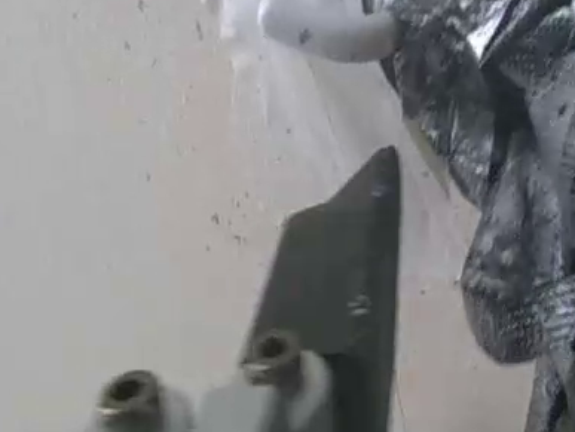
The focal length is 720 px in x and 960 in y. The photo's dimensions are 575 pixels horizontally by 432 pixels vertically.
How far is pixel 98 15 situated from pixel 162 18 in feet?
0.078

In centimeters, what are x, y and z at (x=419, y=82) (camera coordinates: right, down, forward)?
(2.3, -1.8, 12.4)

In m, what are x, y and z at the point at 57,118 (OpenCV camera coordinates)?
(-0.072, -0.024, 0.251)

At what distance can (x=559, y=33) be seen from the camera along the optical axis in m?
0.104

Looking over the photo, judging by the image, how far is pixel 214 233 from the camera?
0.767 feet

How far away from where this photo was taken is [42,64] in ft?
0.800

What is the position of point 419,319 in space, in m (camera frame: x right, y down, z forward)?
(0.039, 0.023, 0.205)

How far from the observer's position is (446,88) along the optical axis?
12.0 centimetres

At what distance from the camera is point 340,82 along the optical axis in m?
0.179

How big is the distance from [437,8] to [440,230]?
76 mm

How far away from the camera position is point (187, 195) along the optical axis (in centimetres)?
23.3

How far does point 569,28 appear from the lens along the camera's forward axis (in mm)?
103

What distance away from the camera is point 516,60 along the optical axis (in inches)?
4.33

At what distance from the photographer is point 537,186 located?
0.359ft
